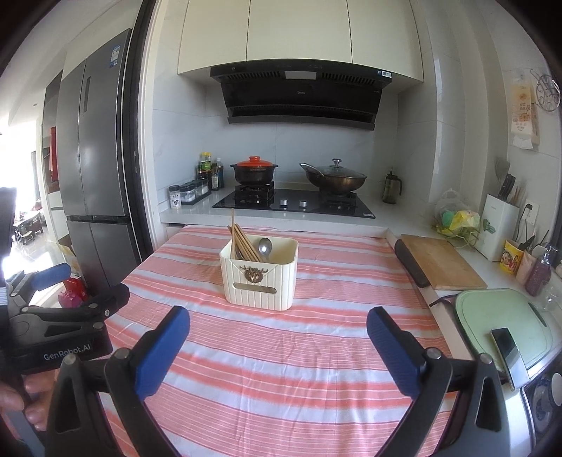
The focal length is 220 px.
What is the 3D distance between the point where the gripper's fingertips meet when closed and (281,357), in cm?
28.9

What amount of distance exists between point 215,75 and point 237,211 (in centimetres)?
71.2

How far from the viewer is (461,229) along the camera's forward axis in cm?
63.8

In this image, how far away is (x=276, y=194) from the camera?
3.942 feet

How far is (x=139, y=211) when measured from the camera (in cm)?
84.9

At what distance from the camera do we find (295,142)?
1.246 metres

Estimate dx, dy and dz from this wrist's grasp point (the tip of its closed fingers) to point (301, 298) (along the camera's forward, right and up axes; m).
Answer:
(0.379, 0.057, -0.098)

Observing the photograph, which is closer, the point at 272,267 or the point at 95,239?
the point at 272,267

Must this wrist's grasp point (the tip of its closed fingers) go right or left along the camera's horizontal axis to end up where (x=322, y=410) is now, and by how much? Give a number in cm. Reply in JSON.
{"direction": "right", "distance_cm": 7.0}

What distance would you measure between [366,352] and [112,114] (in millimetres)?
1310

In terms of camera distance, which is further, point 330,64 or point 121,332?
point 330,64

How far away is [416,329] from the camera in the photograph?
0.393m

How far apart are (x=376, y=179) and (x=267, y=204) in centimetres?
76.4

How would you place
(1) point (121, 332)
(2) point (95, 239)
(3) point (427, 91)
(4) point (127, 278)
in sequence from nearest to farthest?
(1) point (121, 332) → (4) point (127, 278) → (3) point (427, 91) → (2) point (95, 239)

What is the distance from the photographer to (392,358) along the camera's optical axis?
0.274 ft

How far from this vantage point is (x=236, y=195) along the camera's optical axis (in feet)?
3.573

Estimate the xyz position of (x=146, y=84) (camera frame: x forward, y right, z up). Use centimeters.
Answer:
(60.0, -55.7, 67.5)

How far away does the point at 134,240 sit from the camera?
941 millimetres

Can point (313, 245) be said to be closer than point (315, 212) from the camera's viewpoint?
Yes

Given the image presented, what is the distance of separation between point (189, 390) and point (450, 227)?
0.993m

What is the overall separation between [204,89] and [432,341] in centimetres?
166.3

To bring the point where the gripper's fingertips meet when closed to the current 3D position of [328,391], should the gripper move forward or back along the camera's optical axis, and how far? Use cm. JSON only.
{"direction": "forward", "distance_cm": 16.3}

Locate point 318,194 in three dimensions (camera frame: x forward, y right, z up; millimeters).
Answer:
(1216, 237, 279)

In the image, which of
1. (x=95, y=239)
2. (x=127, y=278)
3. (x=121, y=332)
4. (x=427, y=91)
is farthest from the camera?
(x=95, y=239)

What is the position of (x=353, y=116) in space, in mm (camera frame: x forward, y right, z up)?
(1043, 444, 732)

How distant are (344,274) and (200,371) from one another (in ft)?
1.497

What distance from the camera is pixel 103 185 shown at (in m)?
0.836
